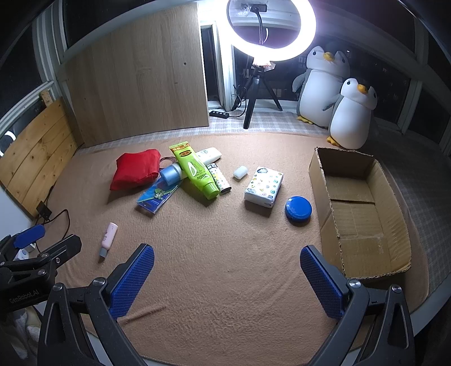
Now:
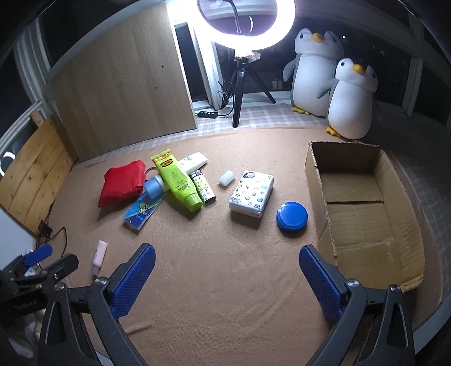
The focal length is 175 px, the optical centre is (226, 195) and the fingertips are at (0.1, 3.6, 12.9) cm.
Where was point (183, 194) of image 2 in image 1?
[201, 182]
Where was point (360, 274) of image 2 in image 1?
[356, 261]
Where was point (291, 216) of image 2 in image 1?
[298, 208]
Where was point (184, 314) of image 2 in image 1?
[201, 294]
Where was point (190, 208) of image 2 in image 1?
[208, 196]
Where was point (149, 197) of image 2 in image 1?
[166, 183]
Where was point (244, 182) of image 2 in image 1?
[258, 176]
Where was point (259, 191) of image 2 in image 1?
[272, 185]
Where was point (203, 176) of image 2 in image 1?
[218, 169]
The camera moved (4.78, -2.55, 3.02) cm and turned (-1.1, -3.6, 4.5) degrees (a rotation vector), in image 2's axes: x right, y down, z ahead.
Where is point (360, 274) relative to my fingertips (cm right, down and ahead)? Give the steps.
Match in image 1: (356, 261)
Lens distortion: too large to triangulate
Estimated depth ~ 17.7 cm
Right of the camera ~ 19.5 cm
Down from the camera ~ 11.5 cm
From the fingertips = (right, down, depth) - fingertips = (19.5, 11.5, 17.7) - (0.1, 3.6, 12.9) = (19.4, 7.9, 4.8) cm
Between the fingers? no
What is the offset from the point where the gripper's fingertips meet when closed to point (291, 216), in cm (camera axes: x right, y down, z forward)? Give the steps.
Match in image 1: (298, 208)
Lens distortion: too large to triangulate
Estimated depth ~ 25.1 cm
Right of the camera ~ 10.0 cm
Down from the camera ~ 3.2 cm
From the fingertips = (right, down, depth) - fingertips = (10.0, 3.2, 25.1) - (0.1, 3.6, 12.9) = (9.9, -0.4, 12.2) cm
Between the fingers? no
